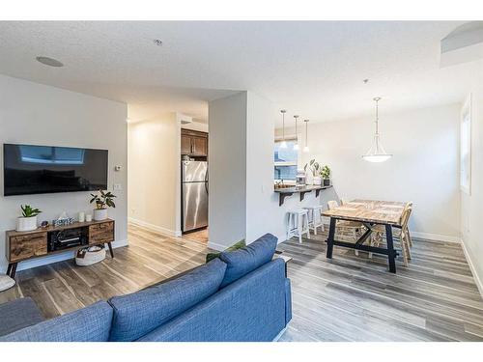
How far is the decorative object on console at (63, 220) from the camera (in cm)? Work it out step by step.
Edges: (52, 222), (75, 219)
Physical span ≈ 34.3 cm
Span in pixels = sqrt((75 - 52)^2 + (222 - 219)^2) = 23 px
Focal length ≈ 230 px
Depth = focal length * physical span / span in pixels = 230 * 34.3 / 23 = 343.0 cm
